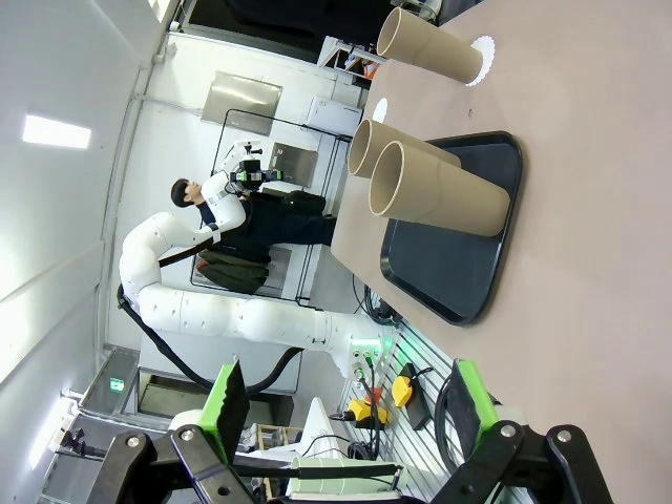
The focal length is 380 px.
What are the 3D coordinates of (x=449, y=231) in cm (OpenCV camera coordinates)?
(17.0, -4.4, 55.5)

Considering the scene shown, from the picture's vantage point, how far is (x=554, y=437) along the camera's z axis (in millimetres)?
88

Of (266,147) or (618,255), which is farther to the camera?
(266,147)

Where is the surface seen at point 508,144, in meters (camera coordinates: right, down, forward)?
(0.226, -0.152, 0.450)

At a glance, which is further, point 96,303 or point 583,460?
point 96,303

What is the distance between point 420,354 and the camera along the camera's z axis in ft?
2.73

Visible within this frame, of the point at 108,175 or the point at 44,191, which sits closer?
the point at 44,191

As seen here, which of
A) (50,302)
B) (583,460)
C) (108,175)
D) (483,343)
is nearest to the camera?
(583,460)

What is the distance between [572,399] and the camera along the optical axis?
0.961ft

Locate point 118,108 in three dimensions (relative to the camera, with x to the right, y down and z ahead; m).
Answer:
(-2.315, -1.608, 3.348)

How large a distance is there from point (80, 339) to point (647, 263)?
4.69m

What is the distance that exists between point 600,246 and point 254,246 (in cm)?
376.6

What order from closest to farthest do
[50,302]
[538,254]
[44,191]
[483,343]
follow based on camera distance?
[538,254] < [483,343] < [44,191] < [50,302]

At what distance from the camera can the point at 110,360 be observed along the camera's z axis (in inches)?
170.84

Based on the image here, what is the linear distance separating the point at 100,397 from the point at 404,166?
498.6 centimetres

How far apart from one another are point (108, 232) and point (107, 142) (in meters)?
1.05

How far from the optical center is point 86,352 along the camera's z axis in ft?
12.47

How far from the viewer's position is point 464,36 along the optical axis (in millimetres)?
592

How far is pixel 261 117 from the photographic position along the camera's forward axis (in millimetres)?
4057

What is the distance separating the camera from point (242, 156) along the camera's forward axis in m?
1.05

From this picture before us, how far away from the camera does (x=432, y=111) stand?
0.68m

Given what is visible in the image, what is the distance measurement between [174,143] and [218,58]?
44.71 inches

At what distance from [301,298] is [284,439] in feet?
5.59
